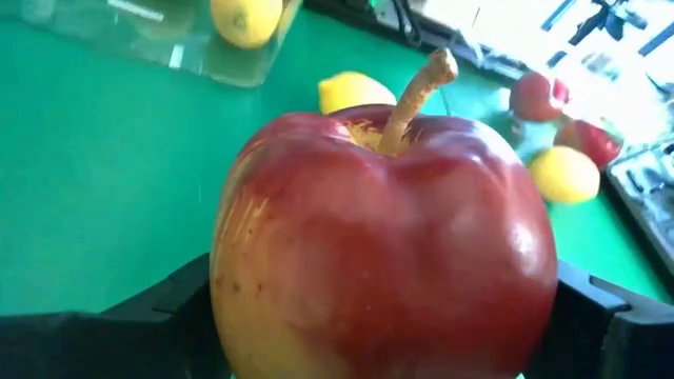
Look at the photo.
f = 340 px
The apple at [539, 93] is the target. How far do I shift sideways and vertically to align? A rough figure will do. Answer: 22 cm to the right and 2 cm up, then it's aligned.
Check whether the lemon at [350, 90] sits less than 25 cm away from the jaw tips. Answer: yes
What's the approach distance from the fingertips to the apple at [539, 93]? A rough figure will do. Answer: Still 32 cm.
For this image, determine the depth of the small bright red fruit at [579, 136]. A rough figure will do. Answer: It's roughly 40 cm from the lens.
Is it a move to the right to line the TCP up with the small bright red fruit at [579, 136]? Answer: yes
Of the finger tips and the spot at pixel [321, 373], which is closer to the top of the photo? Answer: The finger tips are closer to the top edge than the spot at pixel [321, 373].
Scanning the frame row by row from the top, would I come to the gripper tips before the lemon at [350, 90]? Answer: No.
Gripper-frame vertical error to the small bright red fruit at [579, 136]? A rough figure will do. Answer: The gripper's vertical error to the small bright red fruit at [579, 136], expressed in its own frame, is 3 cm down.
